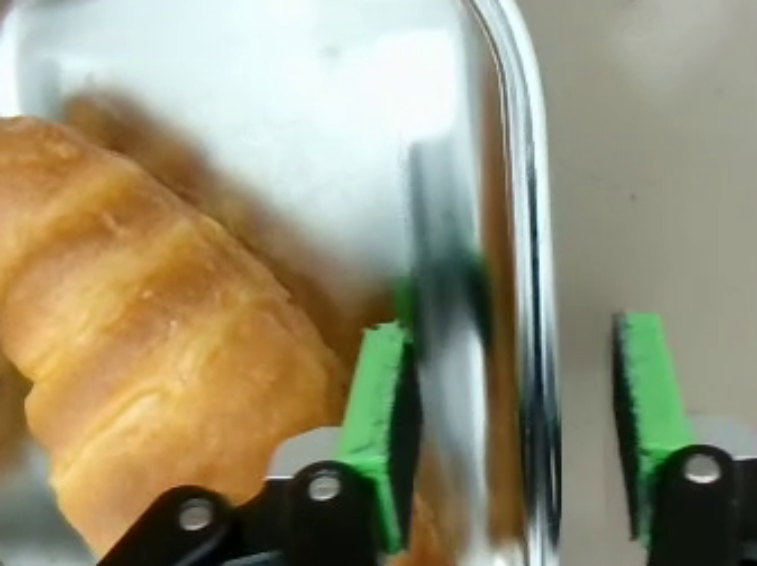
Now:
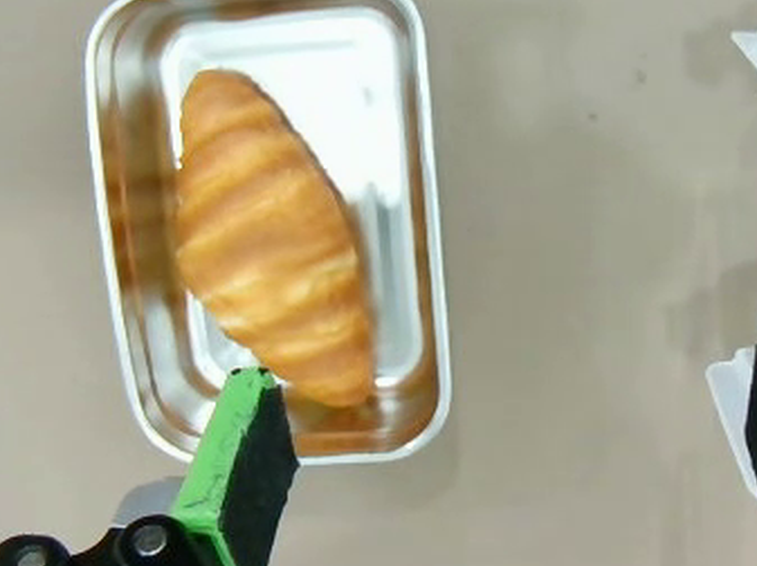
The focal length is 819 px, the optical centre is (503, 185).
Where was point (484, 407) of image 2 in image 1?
out of view
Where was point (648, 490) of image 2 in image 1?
out of view
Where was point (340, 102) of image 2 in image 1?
[330, 165]
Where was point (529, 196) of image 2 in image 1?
[716, 368]
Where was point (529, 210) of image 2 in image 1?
[712, 392]
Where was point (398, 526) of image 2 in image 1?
out of view
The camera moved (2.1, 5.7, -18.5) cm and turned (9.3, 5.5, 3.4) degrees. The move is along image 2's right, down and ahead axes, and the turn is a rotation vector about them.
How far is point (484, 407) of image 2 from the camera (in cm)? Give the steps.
Match in image 1: out of view, so can't triangulate
Depth by eye: about 35.5 cm
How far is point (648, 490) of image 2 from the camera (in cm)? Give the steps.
Match in image 1: out of view, so can't triangulate
Depth by eye: about 36.6 cm
